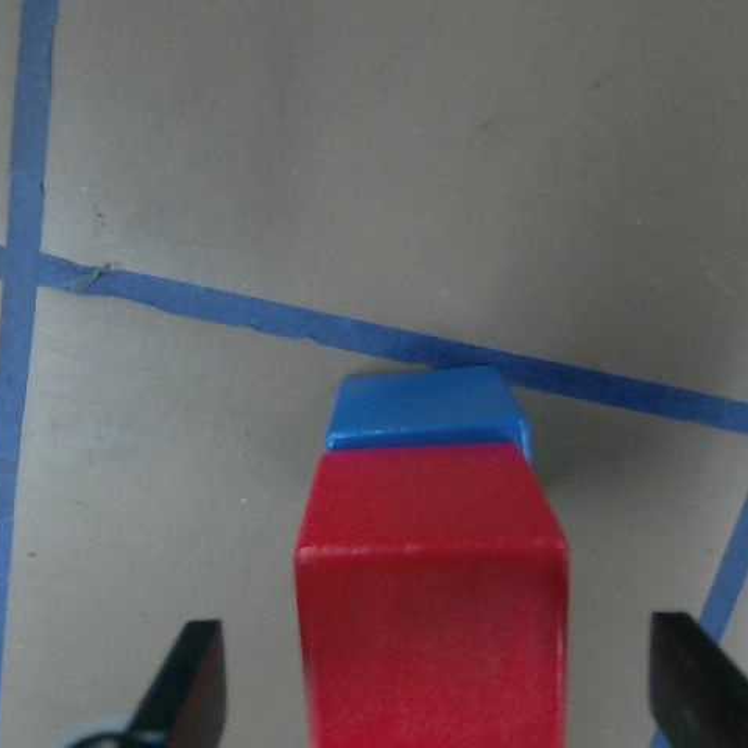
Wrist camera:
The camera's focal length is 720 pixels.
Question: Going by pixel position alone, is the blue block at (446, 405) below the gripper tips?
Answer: No.

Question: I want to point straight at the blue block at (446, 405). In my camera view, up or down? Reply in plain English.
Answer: Up.

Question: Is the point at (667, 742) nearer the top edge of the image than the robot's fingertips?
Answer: No.

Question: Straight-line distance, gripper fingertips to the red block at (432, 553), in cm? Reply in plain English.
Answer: 4 centimeters from the fingertips.

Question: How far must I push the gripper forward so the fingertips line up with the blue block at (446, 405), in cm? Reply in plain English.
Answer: It's 3 centimeters.

